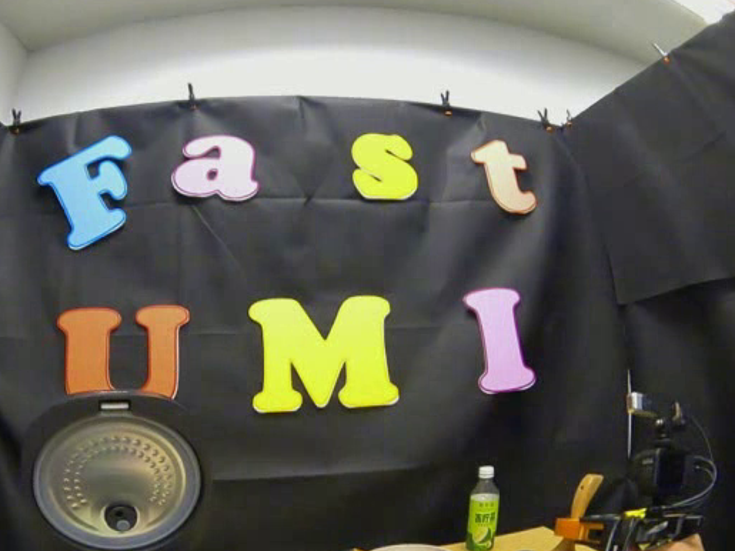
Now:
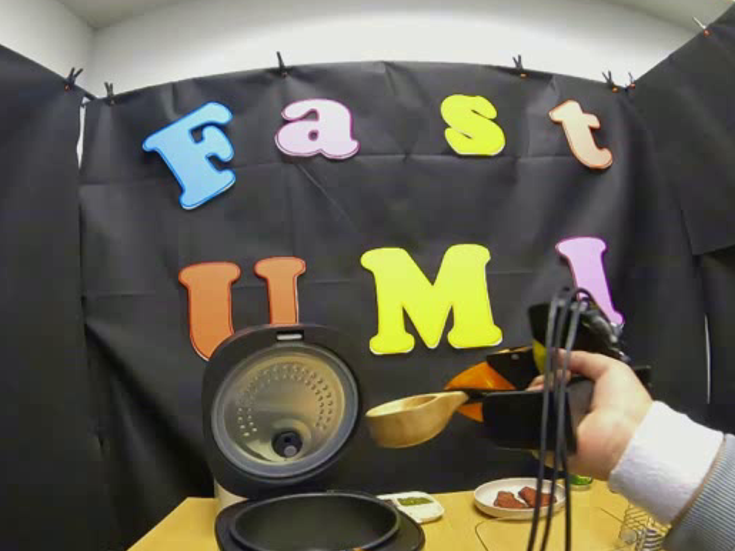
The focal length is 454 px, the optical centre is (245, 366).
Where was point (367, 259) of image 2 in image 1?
[256, 309]
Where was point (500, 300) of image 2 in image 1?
[398, 356]
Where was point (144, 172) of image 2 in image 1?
[37, 207]
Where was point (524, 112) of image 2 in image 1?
[443, 152]
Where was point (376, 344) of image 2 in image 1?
[259, 402]
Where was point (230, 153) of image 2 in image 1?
[124, 191]
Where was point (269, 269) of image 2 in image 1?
[150, 317]
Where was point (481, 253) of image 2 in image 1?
[381, 305]
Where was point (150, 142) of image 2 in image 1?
[46, 175]
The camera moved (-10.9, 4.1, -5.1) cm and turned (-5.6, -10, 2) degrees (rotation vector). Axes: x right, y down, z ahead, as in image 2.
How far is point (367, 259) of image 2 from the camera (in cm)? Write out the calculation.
In image 1: (256, 309)
Lens distortion: too large to triangulate
Estimated depth ≈ 108.2 cm
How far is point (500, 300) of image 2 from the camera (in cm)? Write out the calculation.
In image 1: (398, 356)
Lens distortion: too large to triangulate
Estimated depth ≈ 101.5 cm
